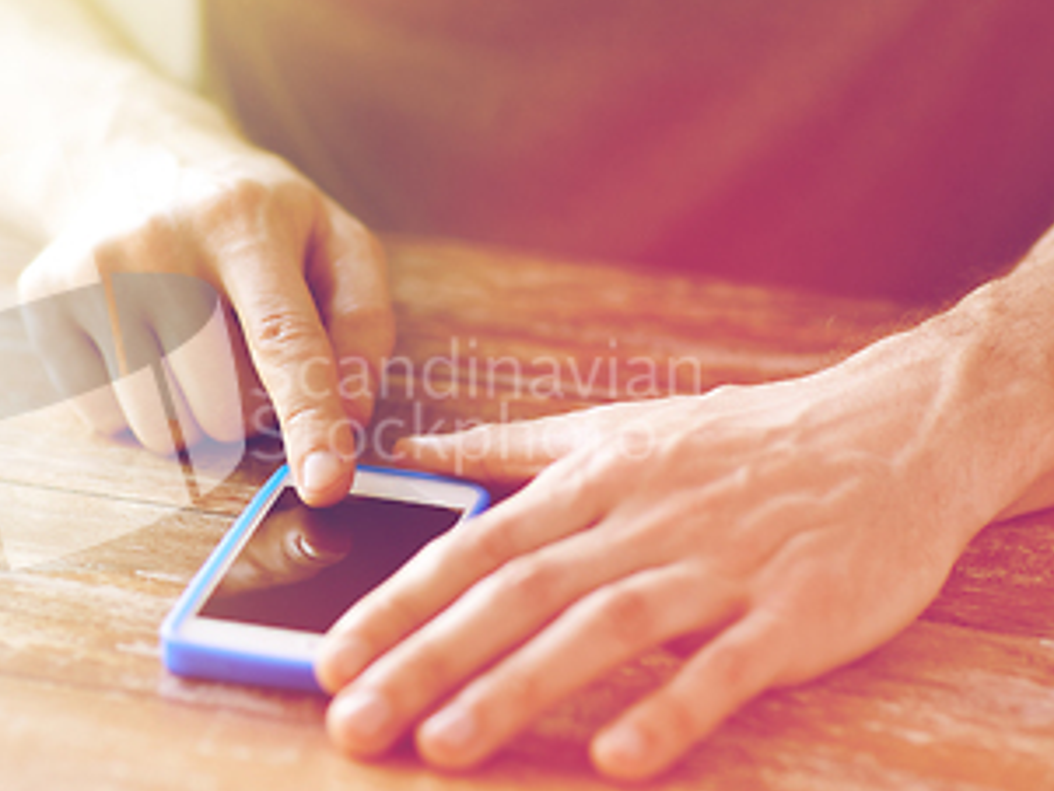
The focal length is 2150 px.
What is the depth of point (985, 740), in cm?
51.0
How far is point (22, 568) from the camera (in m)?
0.568
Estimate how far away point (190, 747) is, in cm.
49.7
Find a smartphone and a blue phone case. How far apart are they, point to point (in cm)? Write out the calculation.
Smartphone: at (302, 572), depth: about 55.6 cm
Blue phone case: at (243, 659), depth: about 51.9 cm
Offset in the image plane: about 2.3 cm
Depth offset = 55.6 - 51.9 = 3.7 cm
Total distance = sqrt(offset in the image plane^2 + depth offset^2) = sqrt(2.3^2 + 3.7^2) = 4.4 cm
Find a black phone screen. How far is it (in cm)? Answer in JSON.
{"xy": [320, 558], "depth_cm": 56.3}
